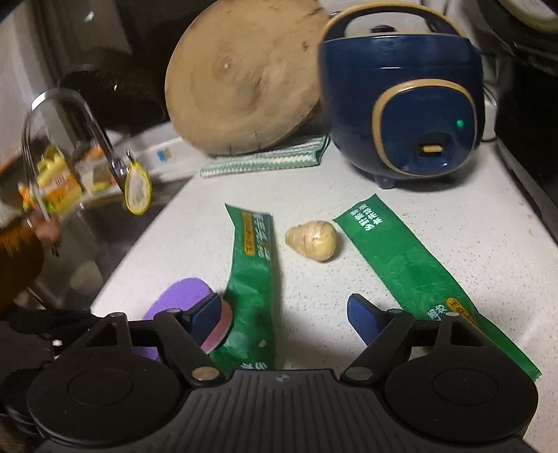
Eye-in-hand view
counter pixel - <436, 216>
